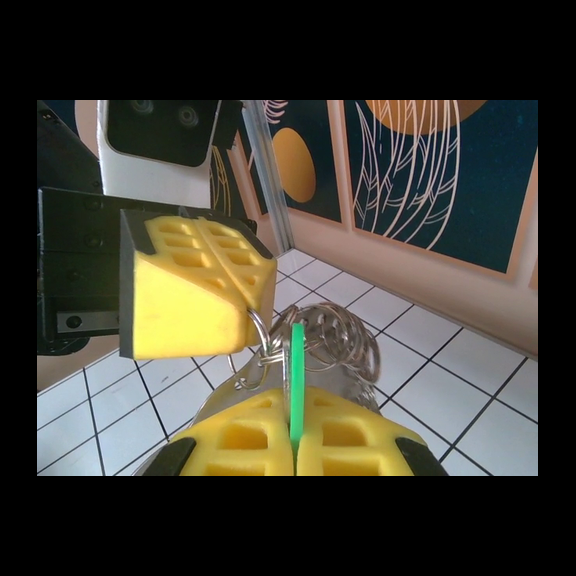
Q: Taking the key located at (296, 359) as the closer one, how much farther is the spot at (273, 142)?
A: About 71.8 centimeters.
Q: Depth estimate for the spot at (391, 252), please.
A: About 63.4 centimeters.
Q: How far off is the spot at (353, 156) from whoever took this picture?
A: About 58.7 centimeters.
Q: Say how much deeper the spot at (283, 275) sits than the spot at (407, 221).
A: About 24.0 centimeters.
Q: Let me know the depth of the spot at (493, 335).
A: About 53.4 centimeters.
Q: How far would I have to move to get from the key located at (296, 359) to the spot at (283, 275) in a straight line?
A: About 75.4 centimeters.
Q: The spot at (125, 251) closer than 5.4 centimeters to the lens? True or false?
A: False.
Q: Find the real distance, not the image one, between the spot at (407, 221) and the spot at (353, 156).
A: About 16.2 centimeters.
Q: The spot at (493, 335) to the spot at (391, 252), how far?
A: About 23.6 centimeters.
